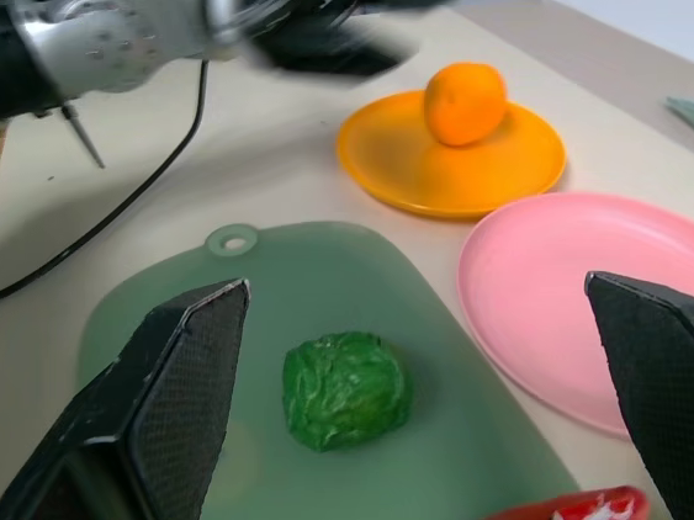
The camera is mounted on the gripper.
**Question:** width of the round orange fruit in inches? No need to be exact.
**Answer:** around 3 inches

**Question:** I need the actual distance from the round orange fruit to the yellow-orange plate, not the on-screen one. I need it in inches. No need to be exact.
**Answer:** around 3 inches

